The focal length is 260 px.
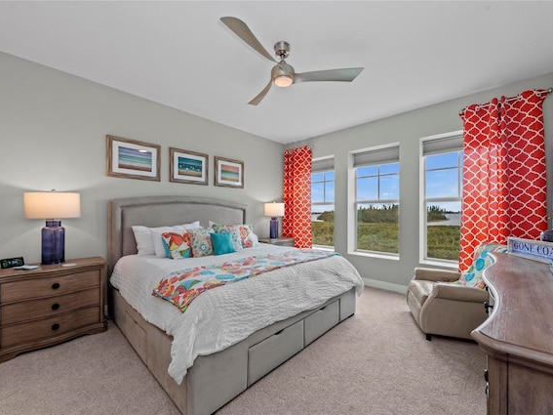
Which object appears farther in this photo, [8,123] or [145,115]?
[145,115]

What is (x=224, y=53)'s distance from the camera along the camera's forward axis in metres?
2.49

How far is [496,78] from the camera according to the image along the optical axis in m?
2.81

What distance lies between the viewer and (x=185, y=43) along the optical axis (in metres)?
2.37

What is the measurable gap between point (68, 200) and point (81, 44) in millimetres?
1458

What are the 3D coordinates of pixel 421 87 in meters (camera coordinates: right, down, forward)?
(1.75, -1.44, 3.04)

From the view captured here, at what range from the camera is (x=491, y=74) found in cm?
273

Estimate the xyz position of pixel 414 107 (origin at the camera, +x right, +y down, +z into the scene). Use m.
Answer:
(1.98, -1.43, 3.64)

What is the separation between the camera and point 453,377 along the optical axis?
1.93 m

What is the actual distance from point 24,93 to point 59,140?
1.63 feet

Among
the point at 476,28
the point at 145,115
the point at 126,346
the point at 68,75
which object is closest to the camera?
the point at 476,28

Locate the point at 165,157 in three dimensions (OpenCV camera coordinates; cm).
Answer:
(-157, -71, 376)

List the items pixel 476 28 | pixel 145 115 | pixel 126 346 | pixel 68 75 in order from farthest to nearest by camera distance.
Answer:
1. pixel 145 115
2. pixel 68 75
3. pixel 126 346
4. pixel 476 28

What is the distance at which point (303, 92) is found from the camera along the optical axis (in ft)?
10.6

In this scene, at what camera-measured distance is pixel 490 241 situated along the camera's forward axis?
2.91 m

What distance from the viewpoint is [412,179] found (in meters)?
3.77

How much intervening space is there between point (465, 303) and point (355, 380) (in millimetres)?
1279

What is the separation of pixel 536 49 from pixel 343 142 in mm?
2616

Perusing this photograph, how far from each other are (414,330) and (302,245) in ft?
8.55

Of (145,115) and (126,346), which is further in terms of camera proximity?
(145,115)

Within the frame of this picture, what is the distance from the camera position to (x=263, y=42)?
7.59 feet

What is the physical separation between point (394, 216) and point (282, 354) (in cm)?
319

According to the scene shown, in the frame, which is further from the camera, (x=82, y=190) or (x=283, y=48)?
(x=82, y=190)
